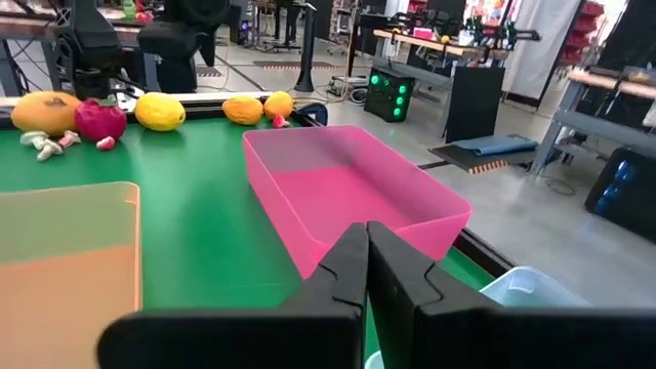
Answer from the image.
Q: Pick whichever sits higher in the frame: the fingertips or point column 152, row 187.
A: point column 152, row 187
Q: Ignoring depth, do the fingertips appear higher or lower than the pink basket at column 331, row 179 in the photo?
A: lower
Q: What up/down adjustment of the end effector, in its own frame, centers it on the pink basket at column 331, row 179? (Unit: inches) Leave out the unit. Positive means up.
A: -5
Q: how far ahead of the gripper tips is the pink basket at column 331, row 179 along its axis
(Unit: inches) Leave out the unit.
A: 15
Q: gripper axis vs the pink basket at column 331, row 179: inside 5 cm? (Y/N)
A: N
